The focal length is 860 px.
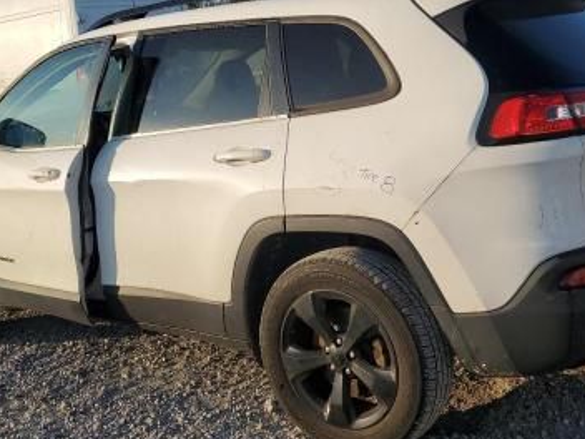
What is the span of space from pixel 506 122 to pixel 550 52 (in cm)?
39

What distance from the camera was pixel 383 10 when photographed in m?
3.15

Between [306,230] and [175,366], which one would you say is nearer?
[306,230]

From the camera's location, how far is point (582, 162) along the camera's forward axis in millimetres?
2786

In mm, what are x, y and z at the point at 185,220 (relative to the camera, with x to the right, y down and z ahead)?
(-446, 3, 3594)

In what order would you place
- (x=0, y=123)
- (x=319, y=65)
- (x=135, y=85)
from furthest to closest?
(x=0, y=123) > (x=135, y=85) > (x=319, y=65)

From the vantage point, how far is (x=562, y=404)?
3.56m

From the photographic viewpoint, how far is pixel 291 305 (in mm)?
3284

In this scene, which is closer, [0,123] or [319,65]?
[319,65]

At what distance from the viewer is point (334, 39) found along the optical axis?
10.7 feet

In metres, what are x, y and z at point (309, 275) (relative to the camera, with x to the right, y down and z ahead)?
(0.06, 0.21, 3.18)

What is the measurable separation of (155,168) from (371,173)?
1.12m

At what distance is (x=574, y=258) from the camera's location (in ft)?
9.11

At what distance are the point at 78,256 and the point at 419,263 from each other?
1.84 metres

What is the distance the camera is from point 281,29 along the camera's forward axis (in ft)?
11.2

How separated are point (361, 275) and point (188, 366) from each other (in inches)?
67.5

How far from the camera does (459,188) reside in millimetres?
2819

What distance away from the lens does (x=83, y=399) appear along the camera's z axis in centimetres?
417

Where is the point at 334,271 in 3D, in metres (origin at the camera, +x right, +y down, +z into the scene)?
(0.15, 0.19, 3.10)

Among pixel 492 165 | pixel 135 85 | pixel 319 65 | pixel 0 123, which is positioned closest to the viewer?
pixel 492 165

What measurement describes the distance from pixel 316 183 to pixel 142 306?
4.05 feet

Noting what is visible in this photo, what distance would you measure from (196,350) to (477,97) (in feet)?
8.00

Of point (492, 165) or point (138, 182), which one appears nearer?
point (492, 165)
